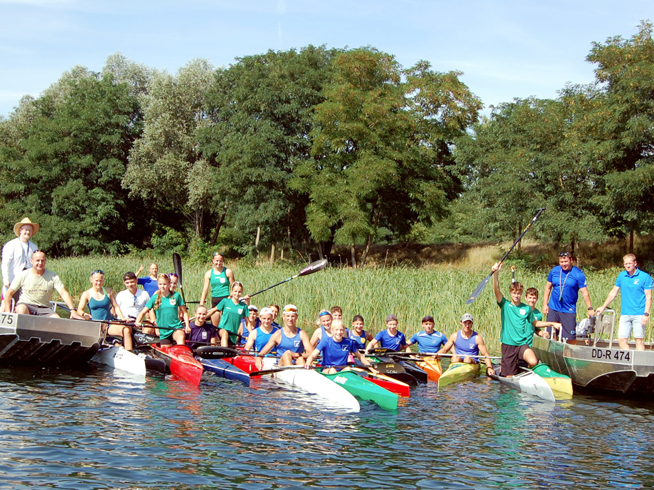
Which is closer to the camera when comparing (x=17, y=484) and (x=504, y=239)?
(x=17, y=484)

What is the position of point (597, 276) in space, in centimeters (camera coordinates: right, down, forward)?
(699, 83, 1868)

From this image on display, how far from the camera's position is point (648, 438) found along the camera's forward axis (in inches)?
332

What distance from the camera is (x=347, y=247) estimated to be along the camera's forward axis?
42.1 m

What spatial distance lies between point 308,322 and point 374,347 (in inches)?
273

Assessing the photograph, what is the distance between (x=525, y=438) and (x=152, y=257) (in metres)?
32.8

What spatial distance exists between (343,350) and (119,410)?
139 inches

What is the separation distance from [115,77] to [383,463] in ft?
156

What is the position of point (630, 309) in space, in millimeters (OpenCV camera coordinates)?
(4720, 999, 11239)

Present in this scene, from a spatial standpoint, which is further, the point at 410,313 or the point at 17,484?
the point at 410,313

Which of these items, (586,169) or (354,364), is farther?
(586,169)

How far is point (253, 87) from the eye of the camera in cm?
3748

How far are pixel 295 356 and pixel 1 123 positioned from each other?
42.5 m

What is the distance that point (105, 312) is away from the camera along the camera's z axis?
12663mm

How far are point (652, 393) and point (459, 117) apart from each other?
23.9 metres

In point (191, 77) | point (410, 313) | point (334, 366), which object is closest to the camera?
point (334, 366)

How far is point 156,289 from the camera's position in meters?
14.2

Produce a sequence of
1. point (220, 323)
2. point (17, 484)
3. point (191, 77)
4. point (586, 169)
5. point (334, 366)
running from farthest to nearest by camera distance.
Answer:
point (191, 77) → point (586, 169) → point (220, 323) → point (334, 366) → point (17, 484)

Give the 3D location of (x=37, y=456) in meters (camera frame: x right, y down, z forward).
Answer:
(-2.74, 2.00, 7.00)

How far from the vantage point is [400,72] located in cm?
3431

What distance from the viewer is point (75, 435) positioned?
7.78 meters

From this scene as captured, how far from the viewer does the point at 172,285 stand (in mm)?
12968

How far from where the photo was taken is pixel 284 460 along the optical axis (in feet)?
23.4
